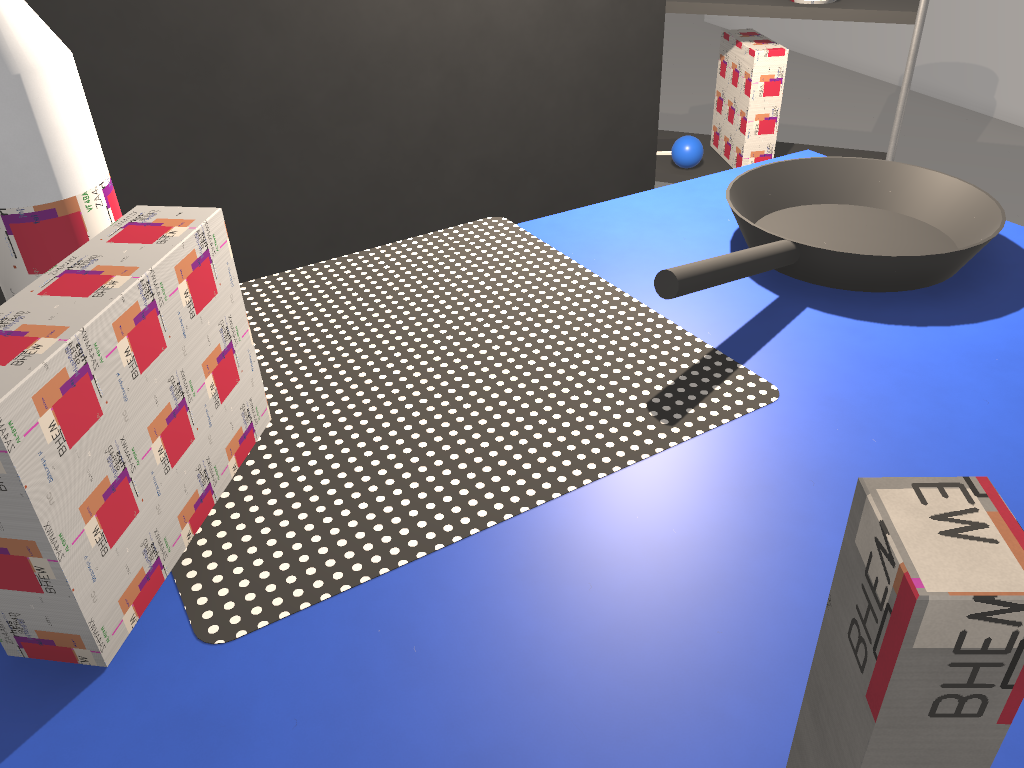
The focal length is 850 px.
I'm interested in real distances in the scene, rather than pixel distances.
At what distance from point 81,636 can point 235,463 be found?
0.510ft

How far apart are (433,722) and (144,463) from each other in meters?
0.201

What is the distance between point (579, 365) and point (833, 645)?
0.388 metres

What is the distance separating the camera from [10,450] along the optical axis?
34.9cm

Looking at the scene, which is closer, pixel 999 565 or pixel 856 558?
pixel 999 565

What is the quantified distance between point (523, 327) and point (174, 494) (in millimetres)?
314

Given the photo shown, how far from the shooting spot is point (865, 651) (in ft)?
0.796

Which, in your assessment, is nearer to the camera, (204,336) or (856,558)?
(856,558)

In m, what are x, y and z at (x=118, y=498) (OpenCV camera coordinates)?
(-0.197, 0.057, 0.425)

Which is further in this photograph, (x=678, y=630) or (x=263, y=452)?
(x=263, y=452)

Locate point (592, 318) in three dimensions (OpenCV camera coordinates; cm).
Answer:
(6.7, -5.4, 70.2)

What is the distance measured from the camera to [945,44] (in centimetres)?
373.3

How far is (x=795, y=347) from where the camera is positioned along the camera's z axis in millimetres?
655

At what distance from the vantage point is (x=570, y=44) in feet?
3.774

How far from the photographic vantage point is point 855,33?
422.1 cm

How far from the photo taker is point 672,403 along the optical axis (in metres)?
0.597

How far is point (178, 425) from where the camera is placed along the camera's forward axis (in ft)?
1.563
